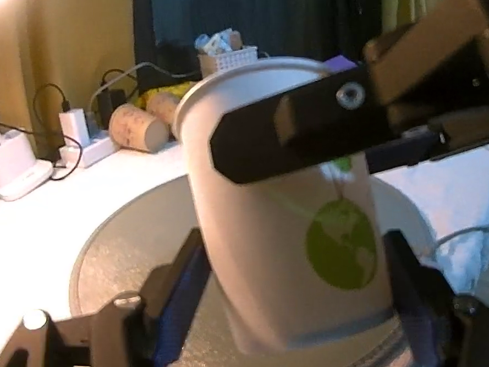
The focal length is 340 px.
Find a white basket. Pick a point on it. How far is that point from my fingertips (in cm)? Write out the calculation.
Where the fingertips would meet: pixel (293, 240), depth: about 13.1 cm
White basket: pixel (211, 63), depth: about 63.2 cm
Forward = object depth - fingertip depth = 63.2 - 13.1 = 50.1 cm
Right of the fingertips: about -16.1 cm
Down from the fingertips: about -20.9 cm
Distance = sqrt(forward^2 + right^2 + down^2) = sqrt(50.1^2 + (-16.1)^2 + (-20.9)^2) = 56.6 cm
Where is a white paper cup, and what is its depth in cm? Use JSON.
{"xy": [294, 244], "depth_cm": 8.3}
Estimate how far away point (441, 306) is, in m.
0.072
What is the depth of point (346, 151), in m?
0.070
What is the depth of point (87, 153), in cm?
45.5
